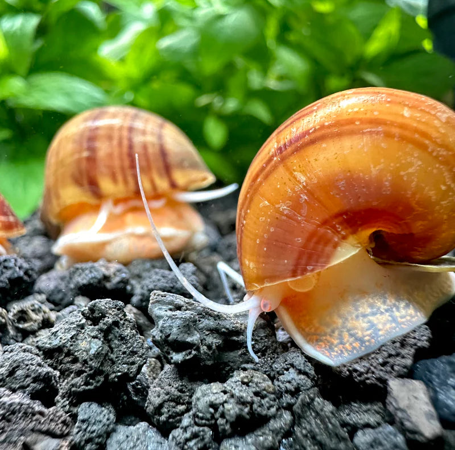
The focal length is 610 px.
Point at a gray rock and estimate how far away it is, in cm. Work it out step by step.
Location: (204, 334)
Endpoints: (149, 314), (276, 351)
Span in pixels = √((276 − 149)² + (351 − 314)²) = 132 px
Physical span ≈ 2.0 cm
Depth = focal length × physical span / span in pixels = 610 × 2.0 / 132 = 9.2 cm
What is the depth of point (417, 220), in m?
0.090
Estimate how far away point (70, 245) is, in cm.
12.8
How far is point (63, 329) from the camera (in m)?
0.092
